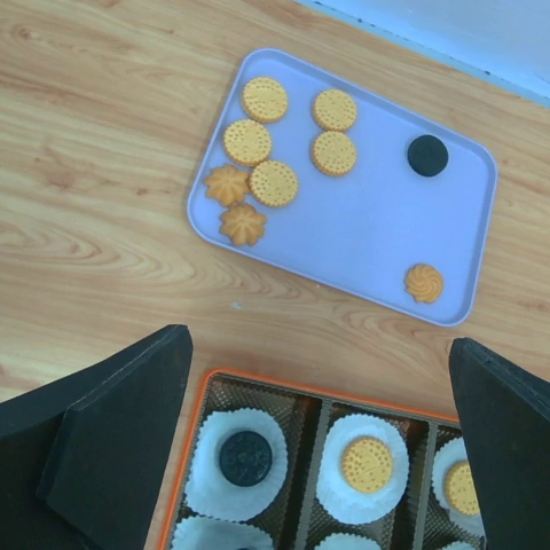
Question: To get the swirl cookie at column 424, row 280 out of the picture by the longest sideways route, do I slide it left or right?
Answer: left

Question: Suppose a coordinate system puts the swirl cookie at column 424, row 280 at a lower x than the golden cookie at column 245, row 134. Toward which image side, left or right, does x increase?
Answer: left

Question: Which way should the camera turn, left or right, for the lilac tray at column 377, row 220 to leave the frame before whatever is at the centre of the current view does?
Answer: left

